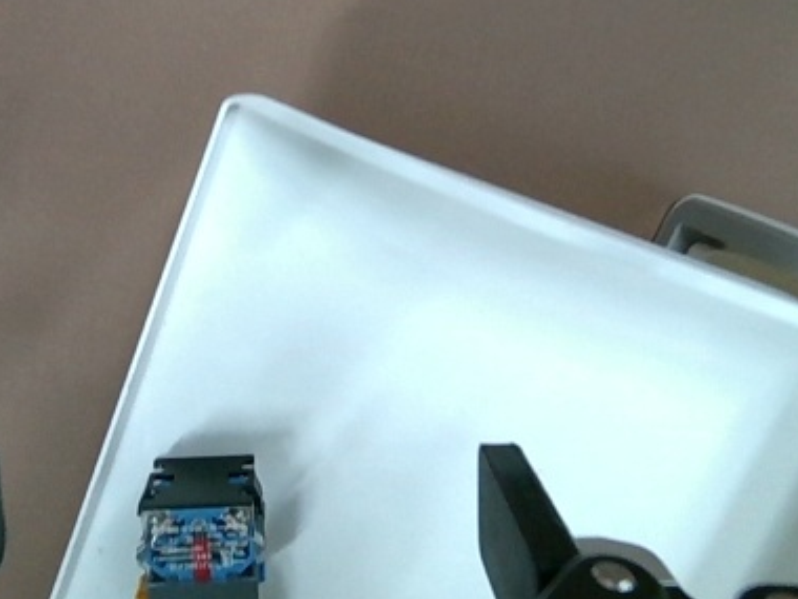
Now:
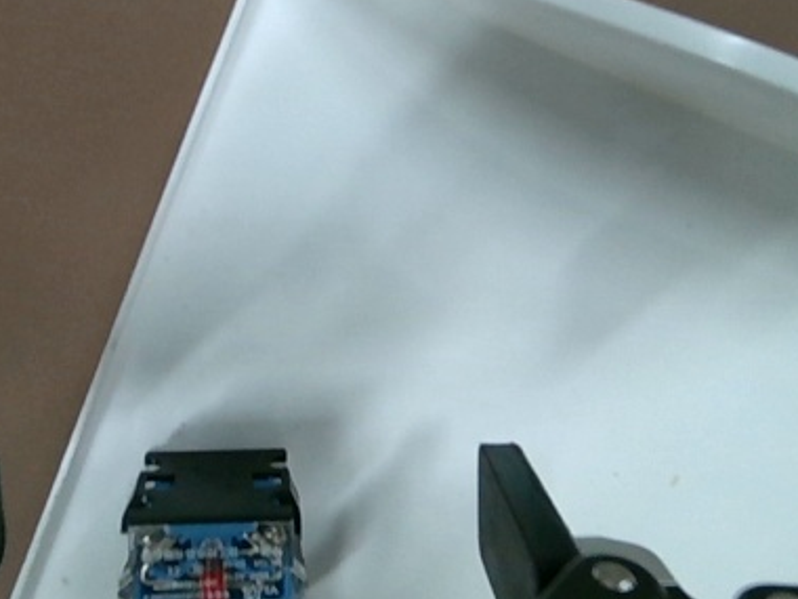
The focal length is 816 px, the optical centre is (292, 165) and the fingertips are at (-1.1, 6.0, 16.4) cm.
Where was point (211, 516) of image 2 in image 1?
[198, 503]
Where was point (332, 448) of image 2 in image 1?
[289, 453]
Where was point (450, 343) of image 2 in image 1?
[369, 376]
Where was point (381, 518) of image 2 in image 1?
[324, 501]
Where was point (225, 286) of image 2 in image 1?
[208, 344]
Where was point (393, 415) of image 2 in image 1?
[330, 428]
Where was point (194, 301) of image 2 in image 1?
[186, 354]
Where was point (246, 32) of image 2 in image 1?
[216, 165]
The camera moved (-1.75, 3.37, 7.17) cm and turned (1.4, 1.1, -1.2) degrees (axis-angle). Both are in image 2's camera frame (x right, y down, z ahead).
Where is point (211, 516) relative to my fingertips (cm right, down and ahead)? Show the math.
In image 1: (198, 503)
Lens distortion: small
Corrected for the turn = (198, 503) rotated by (-1.4, -1.1, 1.2) degrees = (174, 525)
Disparity in x = 174 − 211 = -37 px
Pixels from centre = 174 − 292 = -118 px
Depth = (focal length × move right − pixels from centre × move ahead) / disparity = (816 × (-1.75) − (-118) × 7.17) / (-37) = (-1428 − (-846.06)) / (-37) = -581.94 / (-37) = 15.7 cm
Right of the camera = (x − centre x) × depth / focal length = (211 − 292) × 15.7 / 816 = -1.6 cm
Down from the camera = (y − centre y) × depth / focal length = (516 − 165) × 15.7 / 816 = 6.8 cm
Offset = (right, down, depth) − fingertips = (-1.6, 6.8, 15.7) − (-1.1, 6.0, 16.4) = (-0.5, 0.8, -0.7) cm
If I closed now, would that point be between the fingertips? yes
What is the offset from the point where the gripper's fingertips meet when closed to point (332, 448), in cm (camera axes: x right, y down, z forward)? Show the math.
In image 1: (289, 453)
Lens distortion: small
Corrected for the turn = (289, 453) rotated by (-1.4, -1.1, 1.2) degrees = (267, 475)
Disparity in x = 267 − 332 = -65 px
Pixels from centre = 267 − 292 = -25 px
Depth = (focal length × move right − pixels from centre × move ahead) / disparity = (816 × (-1.75) − (-25) × 7.17) / (-65) = (-1428 − (-179.25)) / (-65) = -1248.75 / (-65) = 19.2 cm
Right of the camera = (x − centre x) × depth / focal length = (332 − 292) × 19.2 / 816 = 0.9 cm
Down from the camera = (y − centre y) × depth / focal length = (448 − 165) × 19.2 / 816 = 6.7 cm
Offset = (right, down, depth) − fingertips = (0.9, 6.7, 19.2) − (-1.1, 6.0, 16.4) = (2.0, 0.7, 2.8) cm
If I closed now, would that point be between the fingertips? no
